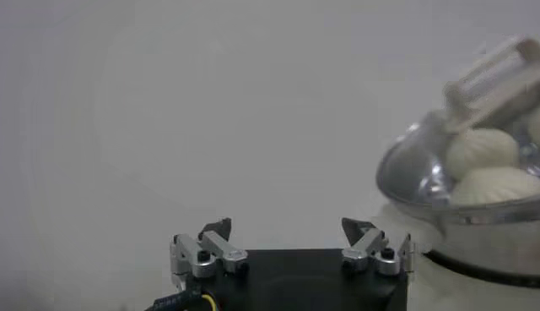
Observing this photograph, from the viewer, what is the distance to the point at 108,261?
0.632 m

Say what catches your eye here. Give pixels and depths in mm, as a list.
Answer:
- covered steamer (481, 228): 201 mm

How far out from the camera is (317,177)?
60.6cm

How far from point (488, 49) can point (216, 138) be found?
59.8cm

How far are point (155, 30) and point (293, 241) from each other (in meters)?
0.534

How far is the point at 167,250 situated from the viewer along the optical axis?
0.629 meters

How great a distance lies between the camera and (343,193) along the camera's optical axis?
24.11 inches

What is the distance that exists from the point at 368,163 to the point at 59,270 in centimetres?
74.3

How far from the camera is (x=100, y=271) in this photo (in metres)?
0.635

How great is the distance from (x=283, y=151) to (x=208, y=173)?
0.557 feet

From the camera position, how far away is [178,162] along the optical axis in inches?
23.63

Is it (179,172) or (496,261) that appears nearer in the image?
(496,261)

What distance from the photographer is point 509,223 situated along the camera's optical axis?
0.184m

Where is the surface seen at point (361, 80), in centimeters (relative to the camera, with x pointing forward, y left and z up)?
(57.4, -18.5, 16.0)

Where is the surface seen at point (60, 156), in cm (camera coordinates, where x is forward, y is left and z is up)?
(59.8, 46.3, 0.3)

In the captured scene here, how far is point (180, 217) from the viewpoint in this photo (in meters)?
0.618

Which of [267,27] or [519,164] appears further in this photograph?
[267,27]

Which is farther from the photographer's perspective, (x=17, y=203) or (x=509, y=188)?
(x=17, y=203)
